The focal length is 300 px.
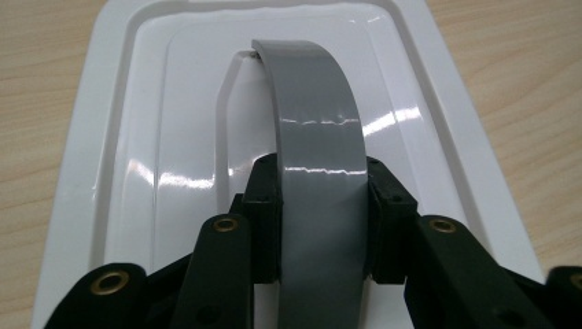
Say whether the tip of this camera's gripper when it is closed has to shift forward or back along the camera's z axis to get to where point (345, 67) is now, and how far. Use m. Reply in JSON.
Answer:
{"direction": "forward", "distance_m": 0.036}

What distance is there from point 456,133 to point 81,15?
20.2 cm

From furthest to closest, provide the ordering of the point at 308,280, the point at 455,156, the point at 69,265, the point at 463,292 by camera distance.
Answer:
the point at 455,156 → the point at 69,265 → the point at 308,280 → the point at 463,292

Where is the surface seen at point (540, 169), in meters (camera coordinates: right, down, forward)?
(0.111, 0.002, 0.132)

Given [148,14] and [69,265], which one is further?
[148,14]

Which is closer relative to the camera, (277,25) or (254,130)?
(254,130)

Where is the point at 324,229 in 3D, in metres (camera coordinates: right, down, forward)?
(0.008, 0.015, 0.071)

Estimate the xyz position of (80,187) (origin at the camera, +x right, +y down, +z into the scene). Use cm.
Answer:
(-8.7, 0.9, 12.2)

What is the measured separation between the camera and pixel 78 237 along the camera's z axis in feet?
0.38

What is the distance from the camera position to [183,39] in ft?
0.51

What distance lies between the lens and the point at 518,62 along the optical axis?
6.14 inches

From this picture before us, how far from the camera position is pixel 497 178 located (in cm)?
12.5

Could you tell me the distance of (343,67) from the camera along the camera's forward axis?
15.0 centimetres

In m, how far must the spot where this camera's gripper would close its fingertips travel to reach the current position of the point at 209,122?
0.06

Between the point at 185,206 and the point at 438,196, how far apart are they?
0.345 feet

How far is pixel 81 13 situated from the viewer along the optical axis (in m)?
0.16

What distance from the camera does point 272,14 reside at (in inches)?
6.28

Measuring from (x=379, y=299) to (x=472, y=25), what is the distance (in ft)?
0.52

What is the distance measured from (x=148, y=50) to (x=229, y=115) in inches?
2.48

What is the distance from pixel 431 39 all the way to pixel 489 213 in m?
0.09

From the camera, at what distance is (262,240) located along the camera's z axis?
0.07 meters

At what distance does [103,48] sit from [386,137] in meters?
0.14

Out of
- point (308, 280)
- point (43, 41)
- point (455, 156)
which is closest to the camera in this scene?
point (308, 280)

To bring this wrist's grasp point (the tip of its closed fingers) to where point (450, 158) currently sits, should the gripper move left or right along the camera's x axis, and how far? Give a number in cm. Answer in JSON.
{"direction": "right", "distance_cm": 6.1}

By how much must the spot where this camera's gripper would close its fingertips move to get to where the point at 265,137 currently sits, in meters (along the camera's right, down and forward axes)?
(-0.020, -0.019, 0.012)

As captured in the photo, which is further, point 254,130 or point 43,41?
point 43,41

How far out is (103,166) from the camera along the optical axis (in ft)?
0.41
